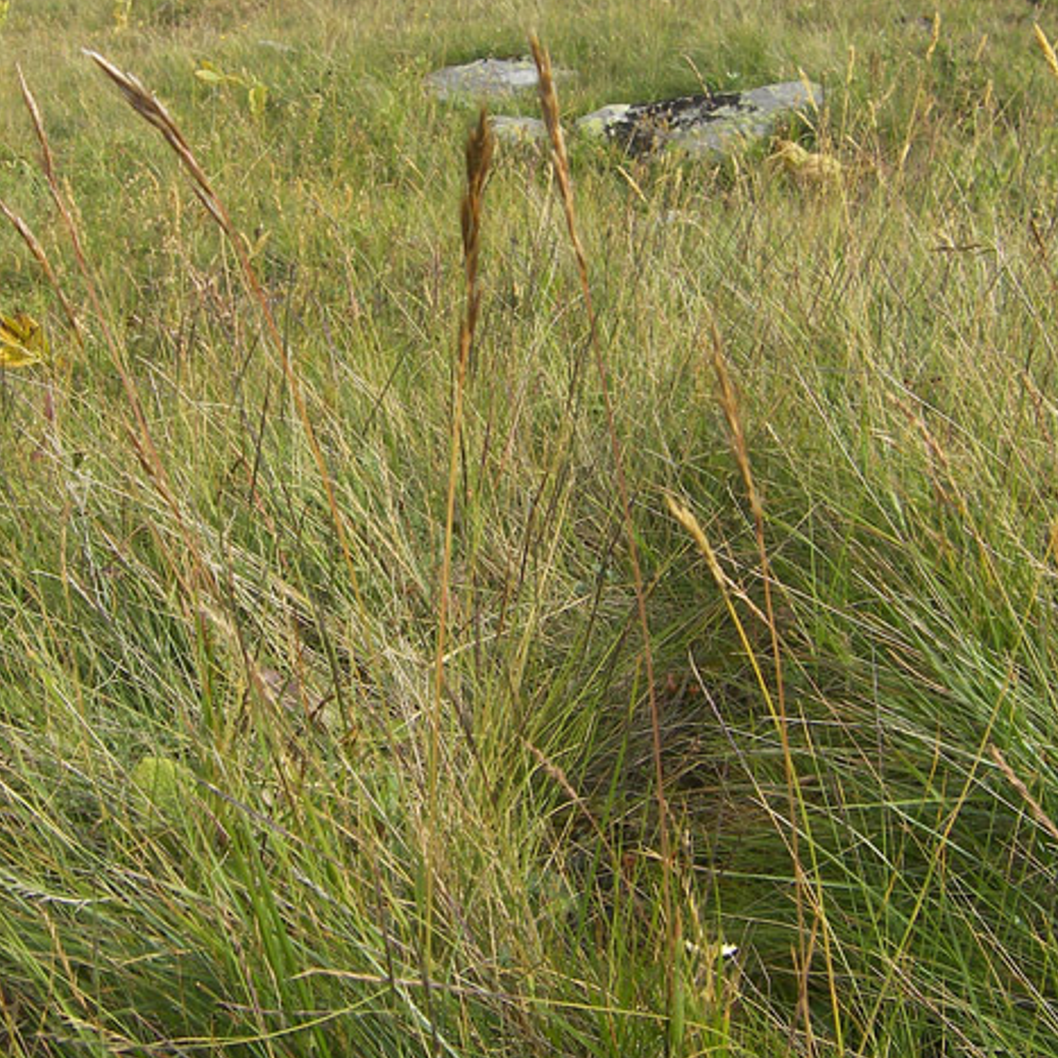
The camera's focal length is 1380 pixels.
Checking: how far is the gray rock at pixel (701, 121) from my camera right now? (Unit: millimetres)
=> About 3760 mm.
